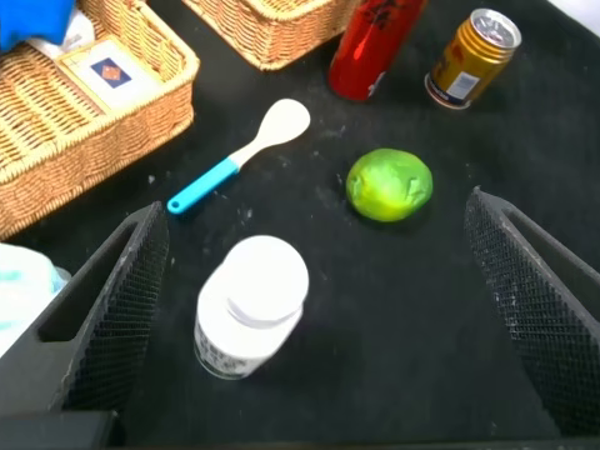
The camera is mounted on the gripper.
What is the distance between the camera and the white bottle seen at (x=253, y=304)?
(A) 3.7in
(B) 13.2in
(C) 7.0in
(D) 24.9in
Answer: C
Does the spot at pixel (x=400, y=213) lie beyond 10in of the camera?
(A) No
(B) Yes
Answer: B
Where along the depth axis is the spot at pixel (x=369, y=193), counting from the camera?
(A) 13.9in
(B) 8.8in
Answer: A
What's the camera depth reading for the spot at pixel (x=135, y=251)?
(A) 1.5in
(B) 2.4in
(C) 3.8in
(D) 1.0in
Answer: C
